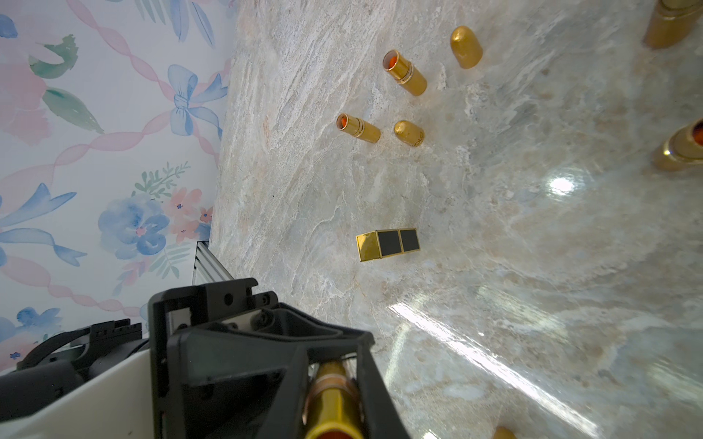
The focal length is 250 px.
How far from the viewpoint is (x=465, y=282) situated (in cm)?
22.7

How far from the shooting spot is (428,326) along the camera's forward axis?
0.822ft

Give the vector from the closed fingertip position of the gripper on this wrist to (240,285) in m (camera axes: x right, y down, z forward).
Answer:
(-0.062, -0.011, 0.062)

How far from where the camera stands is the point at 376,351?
293 millimetres

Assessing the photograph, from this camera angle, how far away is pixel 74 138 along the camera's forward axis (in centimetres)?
46.5

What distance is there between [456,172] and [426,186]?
1.19 inches

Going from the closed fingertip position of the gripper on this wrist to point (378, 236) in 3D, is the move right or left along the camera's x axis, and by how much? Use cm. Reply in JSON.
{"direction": "right", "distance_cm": 3.4}

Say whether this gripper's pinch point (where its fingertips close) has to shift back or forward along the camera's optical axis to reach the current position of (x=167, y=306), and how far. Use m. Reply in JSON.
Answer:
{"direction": "forward", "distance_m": 0.024}

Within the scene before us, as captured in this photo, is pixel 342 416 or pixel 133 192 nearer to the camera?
pixel 342 416

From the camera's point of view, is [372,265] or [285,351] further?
[372,265]

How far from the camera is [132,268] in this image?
23.62 inches

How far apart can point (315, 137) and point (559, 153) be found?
278 mm

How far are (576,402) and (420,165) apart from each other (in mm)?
211

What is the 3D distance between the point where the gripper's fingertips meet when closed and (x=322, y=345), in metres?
0.008

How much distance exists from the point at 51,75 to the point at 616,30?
2.422 feet

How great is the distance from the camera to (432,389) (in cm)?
24.7

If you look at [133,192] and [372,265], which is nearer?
[372,265]

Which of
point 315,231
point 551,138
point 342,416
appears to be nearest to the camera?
point 342,416

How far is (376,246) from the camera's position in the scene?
0.670 ft

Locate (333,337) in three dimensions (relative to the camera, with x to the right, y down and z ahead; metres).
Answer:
(-0.001, 0.047, 0.106)

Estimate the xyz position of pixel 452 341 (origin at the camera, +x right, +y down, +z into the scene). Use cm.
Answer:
(11.1, 10.8, 23.4)

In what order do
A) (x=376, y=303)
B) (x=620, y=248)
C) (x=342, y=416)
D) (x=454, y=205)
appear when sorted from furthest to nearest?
(x=376, y=303)
(x=454, y=205)
(x=620, y=248)
(x=342, y=416)

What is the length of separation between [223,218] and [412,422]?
51.8 centimetres

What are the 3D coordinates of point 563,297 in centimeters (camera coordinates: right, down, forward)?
(16.9, 5.4, 18.2)

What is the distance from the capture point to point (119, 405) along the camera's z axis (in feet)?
0.322

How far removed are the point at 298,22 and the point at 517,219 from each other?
41.1 cm

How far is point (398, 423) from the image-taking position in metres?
0.061
